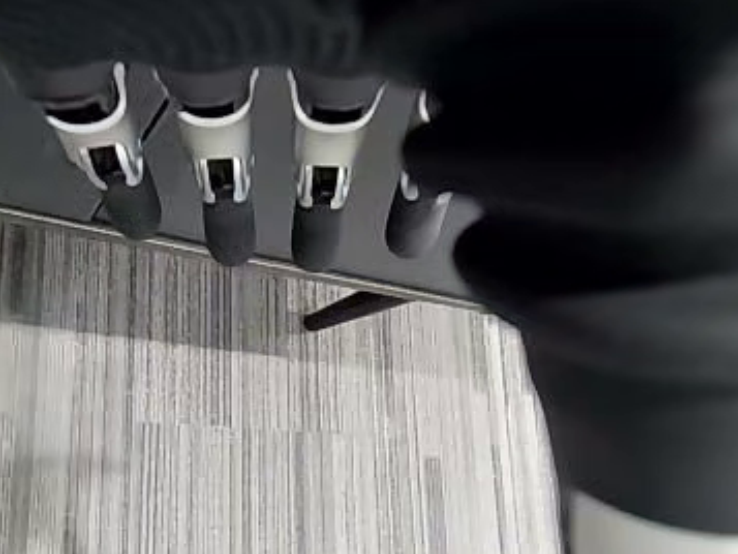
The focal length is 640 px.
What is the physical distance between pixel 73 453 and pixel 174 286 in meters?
0.21

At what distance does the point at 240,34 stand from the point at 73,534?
0.61m

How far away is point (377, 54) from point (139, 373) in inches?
24.95

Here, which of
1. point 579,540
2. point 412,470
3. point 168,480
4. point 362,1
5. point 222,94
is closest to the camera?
point 362,1

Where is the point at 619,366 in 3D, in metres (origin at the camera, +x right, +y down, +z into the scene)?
(0.027, 0.010, 0.072)

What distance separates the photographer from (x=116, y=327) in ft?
2.11

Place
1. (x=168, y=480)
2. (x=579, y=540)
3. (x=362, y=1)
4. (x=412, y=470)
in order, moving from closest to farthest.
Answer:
(x=362, y=1), (x=579, y=540), (x=168, y=480), (x=412, y=470)

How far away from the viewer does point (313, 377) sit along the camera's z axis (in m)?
0.78

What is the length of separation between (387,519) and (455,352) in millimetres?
272

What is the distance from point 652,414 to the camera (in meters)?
0.07

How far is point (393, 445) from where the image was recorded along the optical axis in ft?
2.69

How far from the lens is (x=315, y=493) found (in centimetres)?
72.7

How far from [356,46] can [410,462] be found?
80.7 cm

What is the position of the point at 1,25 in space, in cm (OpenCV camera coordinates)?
(-4.5, -3.1, 7.7)

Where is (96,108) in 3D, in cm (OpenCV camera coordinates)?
(-5.5, -3.4, 12.7)

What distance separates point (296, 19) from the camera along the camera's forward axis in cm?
6.7

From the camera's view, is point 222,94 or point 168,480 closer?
point 222,94

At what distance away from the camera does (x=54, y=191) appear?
0.35 m

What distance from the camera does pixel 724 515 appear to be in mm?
77

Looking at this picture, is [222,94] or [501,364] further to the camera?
[501,364]

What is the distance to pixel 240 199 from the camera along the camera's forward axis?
0.17 meters

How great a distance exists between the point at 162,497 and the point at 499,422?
522mm

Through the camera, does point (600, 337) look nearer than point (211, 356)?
Yes
